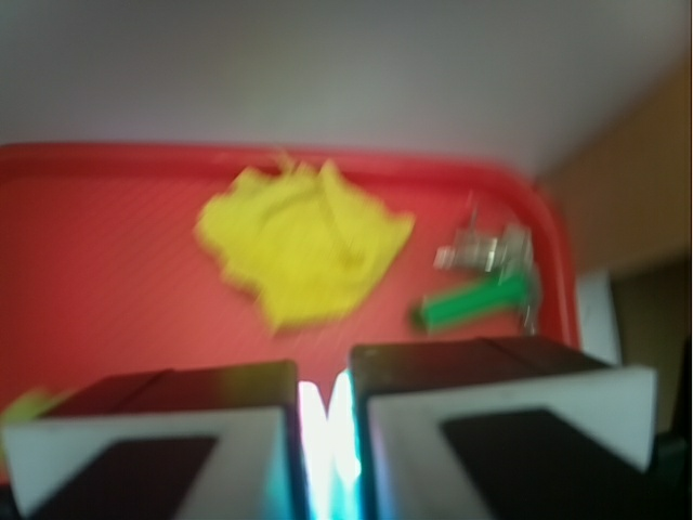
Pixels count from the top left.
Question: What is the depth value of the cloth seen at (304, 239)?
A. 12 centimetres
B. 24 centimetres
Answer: B.

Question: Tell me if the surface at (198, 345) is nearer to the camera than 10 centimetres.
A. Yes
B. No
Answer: B.

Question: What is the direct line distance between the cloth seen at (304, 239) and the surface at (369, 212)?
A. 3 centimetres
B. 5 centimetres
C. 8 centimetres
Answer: B.

